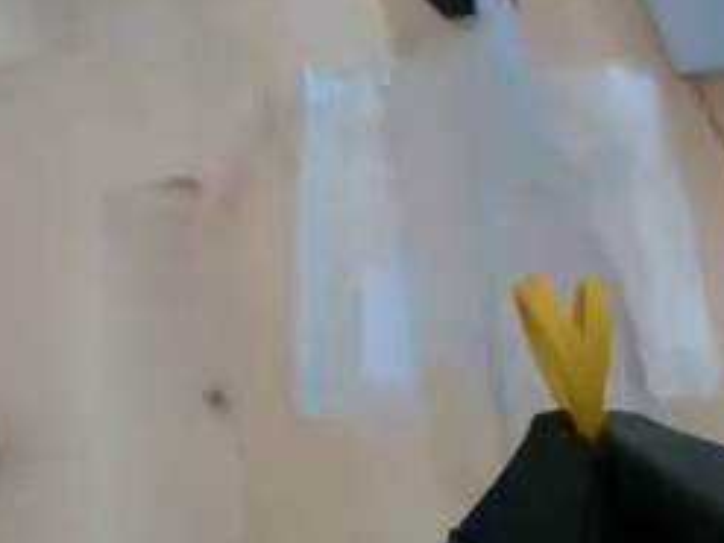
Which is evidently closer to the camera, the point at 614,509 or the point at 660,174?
the point at 614,509

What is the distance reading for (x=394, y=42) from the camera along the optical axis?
43.0 centimetres

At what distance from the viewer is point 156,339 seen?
1.171 feet

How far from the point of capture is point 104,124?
41.1 cm

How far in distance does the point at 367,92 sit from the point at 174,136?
0.083 meters

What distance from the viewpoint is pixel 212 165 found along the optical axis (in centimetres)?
39.7

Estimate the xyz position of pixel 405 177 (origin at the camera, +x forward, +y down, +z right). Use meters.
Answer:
(0.390, -0.038, 0.019)

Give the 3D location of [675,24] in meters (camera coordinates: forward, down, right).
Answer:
(0.407, -0.109, 0.139)

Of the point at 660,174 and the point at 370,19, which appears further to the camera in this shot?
the point at 370,19

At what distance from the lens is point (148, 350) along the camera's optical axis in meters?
0.355

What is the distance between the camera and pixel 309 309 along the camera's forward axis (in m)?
0.360

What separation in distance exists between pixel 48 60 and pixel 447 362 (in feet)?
0.730

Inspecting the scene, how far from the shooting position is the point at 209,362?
0.351m

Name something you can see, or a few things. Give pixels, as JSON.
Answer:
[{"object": "yellow rubber band", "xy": [567, 330]}]

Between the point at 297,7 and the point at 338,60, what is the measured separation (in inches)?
1.49

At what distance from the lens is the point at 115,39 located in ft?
1.430

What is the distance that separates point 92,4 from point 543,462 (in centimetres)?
40.6

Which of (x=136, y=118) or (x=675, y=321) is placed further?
(x=136, y=118)
